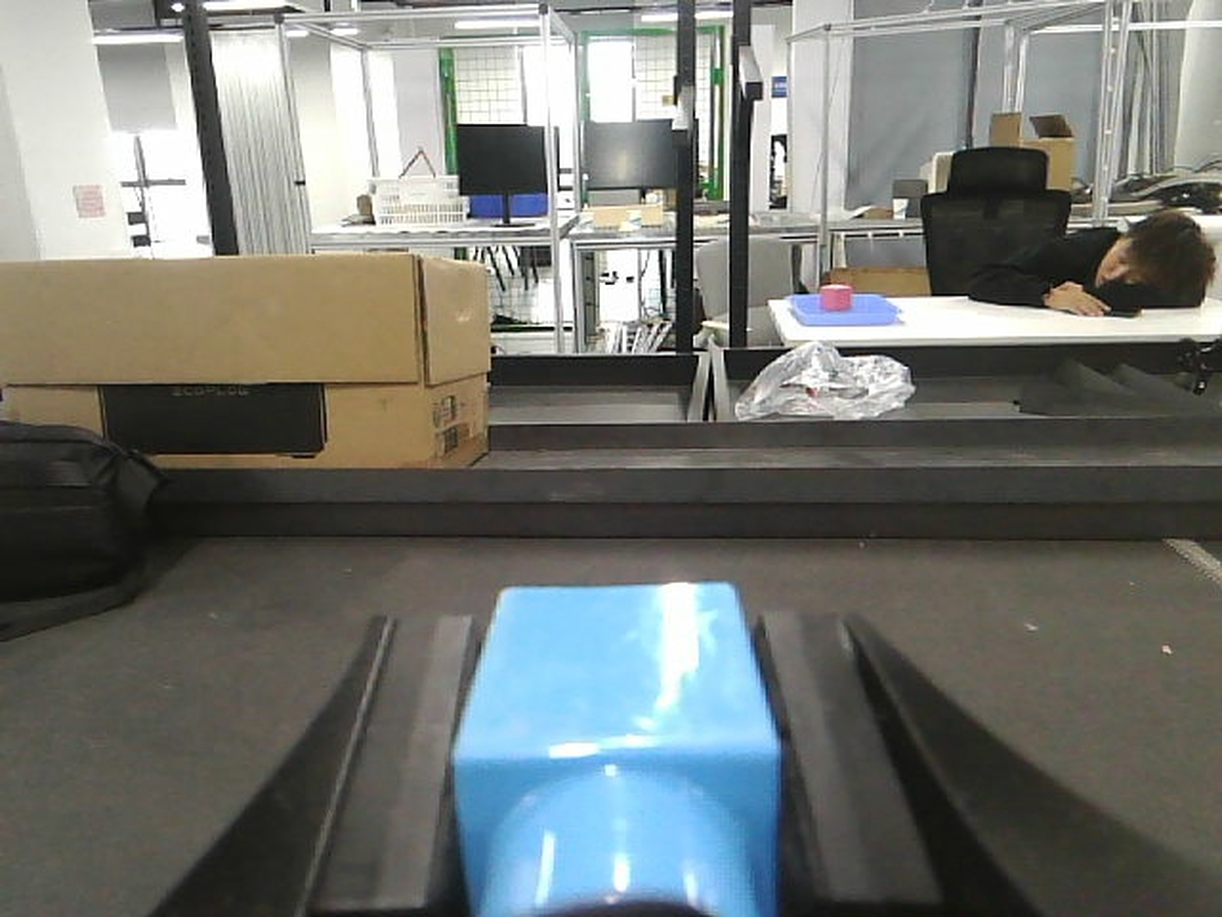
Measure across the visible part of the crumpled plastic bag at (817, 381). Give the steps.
True size ≈ 26.1 cm
Edges: (753, 381), (911, 381)
Size in pixels = 911 − 753 = 158 px
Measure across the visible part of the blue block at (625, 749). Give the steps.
True size ≈ 2.8 cm
Edges: (453, 749), (781, 749)
Size in pixels = 781 − 453 = 328 px
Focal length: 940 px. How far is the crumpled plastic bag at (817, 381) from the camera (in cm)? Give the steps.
Depth = focal length × true size / size in pixels = 940 × 26.1 / 158 = 155.3 cm
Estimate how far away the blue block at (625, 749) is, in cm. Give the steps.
Depth = focal length × true size / size in pixels = 940 × 2.8 / 328 = 8.0 cm
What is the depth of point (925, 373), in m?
1.802
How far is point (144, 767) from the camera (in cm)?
63.1
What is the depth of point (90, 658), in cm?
77.0
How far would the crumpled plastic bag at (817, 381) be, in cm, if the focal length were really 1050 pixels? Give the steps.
Depth = focal length × true size / size in pixels = 1050 × 26.1 / 158 = 173.4 cm
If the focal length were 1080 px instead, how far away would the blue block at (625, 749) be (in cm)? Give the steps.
Depth = focal length × true size / size in pixels = 1080 × 2.8 / 328 = 9.2 cm
